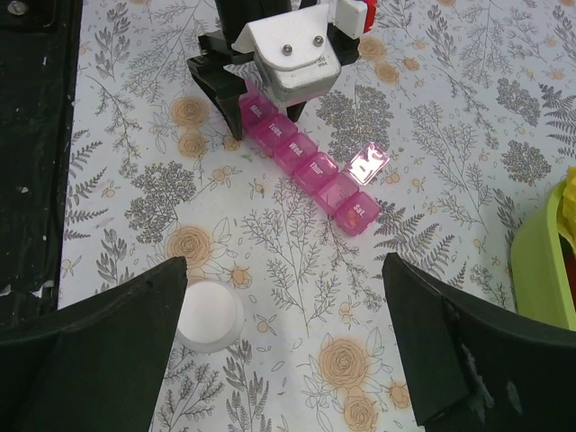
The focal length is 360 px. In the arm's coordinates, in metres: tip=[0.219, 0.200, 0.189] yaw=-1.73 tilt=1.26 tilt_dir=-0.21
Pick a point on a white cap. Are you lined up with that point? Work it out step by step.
White cap: pixel (211, 323)
Going straight down, the gripper lands at: (256, 315)
Offset right in the picture ≈ -0.034 m
Offset up in the picture ≈ -0.016 m
Picture right, in the arm's axes = (cos(yaw), sin(yaw)) = (cos(-1.73), sin(-1.73)) = (-0.159, -0.987)
Picture up, in the arm's axes = (-sin(yaw), cos(yaw)) = (0.987, -0.159)
Move = offset right × picture right + offset up × picture up = -0.034 × (-0.159, -0.987) + (-0.016) × (0.987, -0.159) = (-0.010, 0.036) m
Target = tip + move = (0.219, 0.200) + (-0.010, 0.036) = (0.209, 0.236) m
Length of the move = √((-0.010)² + 0.036²) = 0.037 m
Lined up (within 0.02 m)? 0.037 ≥ 0.02, so no
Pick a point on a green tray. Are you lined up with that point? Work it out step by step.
Green tray: pixel (538, 270)
Going straight down, the gripper lands at: (256, 315)
Offset right in the picture ≈ 0.236 m
Offset up in the picture ≈ 0.036 m
Picture right, in the arm's axes = (cos(yaw), sin(yaw)) = (cos(-1.73), sin(-1.73)) = (-0.159, -0.987)
Picture up, in the arm's axes = (-sin(yaw), cos(yaw)) = (0.987, -0.159)
Move = offset right × picture right + offset up × picture up = 0.236 × (-0.159, -0.987) + 0.036 × (0.987, -0.159) = (-0.002, -0.239) m
Target = tip + move = (0.219, 0.200) + (-0.002, -0.239) = (0.217, -0.039) m
Length of the move = √((-0.002)² + (-0.239)²) = 0.239 m
Lined up (within 0.02 m)? 0.239 ≥ 0.02, so no
